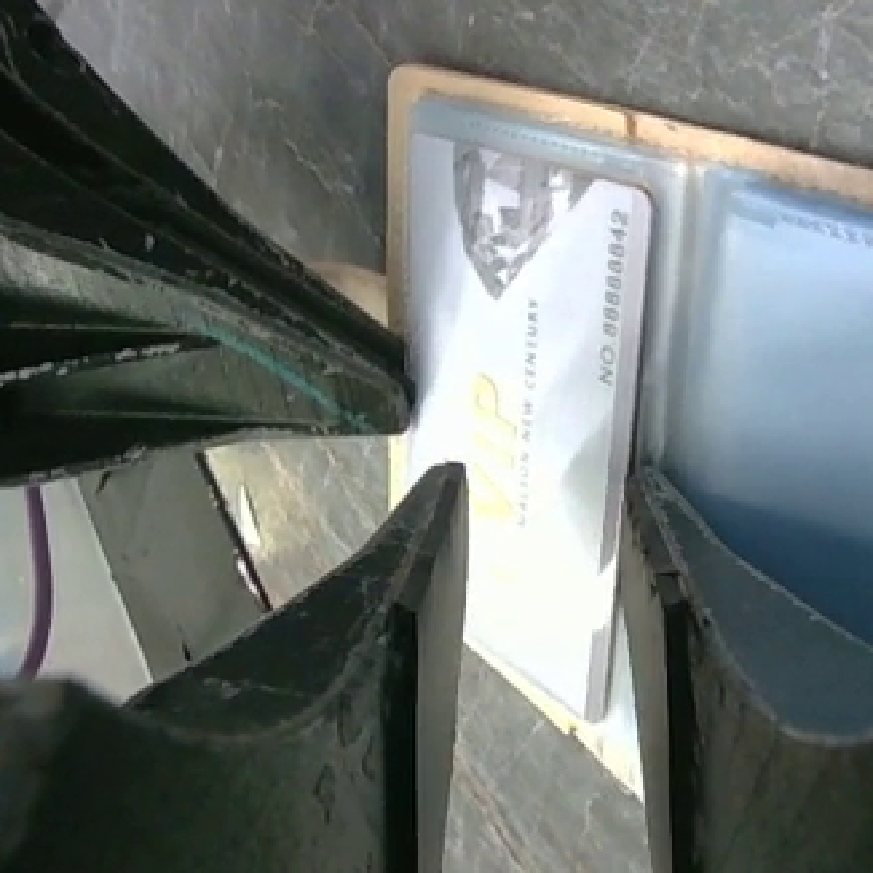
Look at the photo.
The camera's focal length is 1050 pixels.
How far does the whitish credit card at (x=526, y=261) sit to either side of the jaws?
left 0.2 cm
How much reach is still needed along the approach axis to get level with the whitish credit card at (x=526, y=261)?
3.3 cm
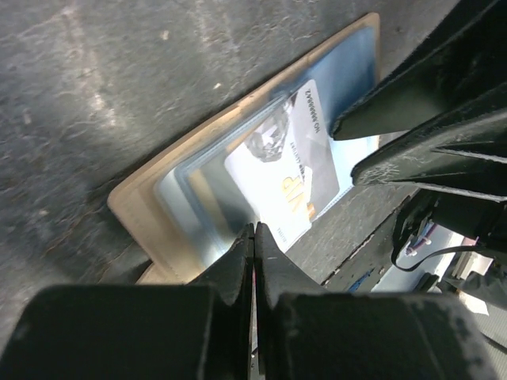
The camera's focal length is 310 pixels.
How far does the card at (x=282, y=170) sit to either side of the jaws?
right 1.4 cm
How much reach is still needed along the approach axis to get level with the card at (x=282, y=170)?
2.2 cm
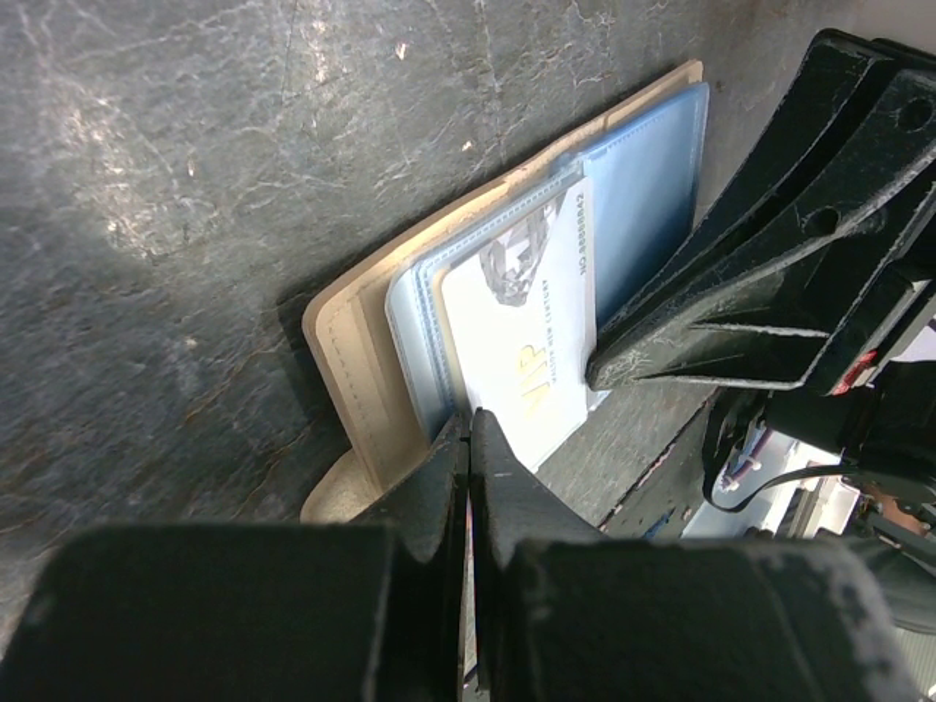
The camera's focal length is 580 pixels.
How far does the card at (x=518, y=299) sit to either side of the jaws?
right 1.3 cm
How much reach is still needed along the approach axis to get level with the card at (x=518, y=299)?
2.3 cm
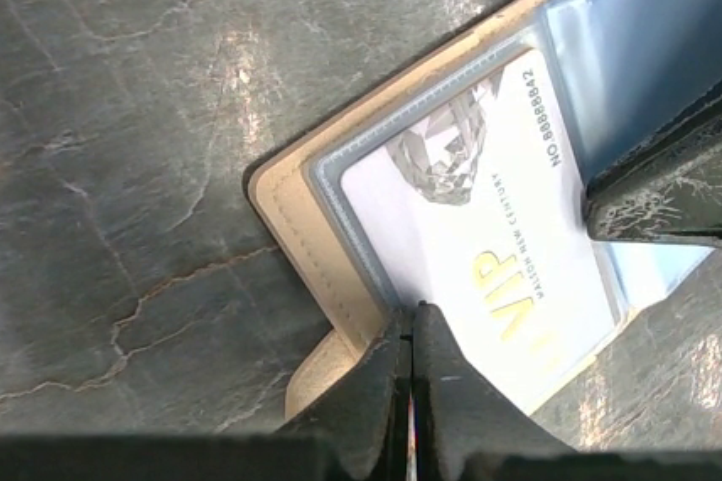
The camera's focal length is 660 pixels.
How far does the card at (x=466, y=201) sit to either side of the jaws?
right 1.2 cm
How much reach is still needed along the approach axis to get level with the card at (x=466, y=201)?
2.3 cm
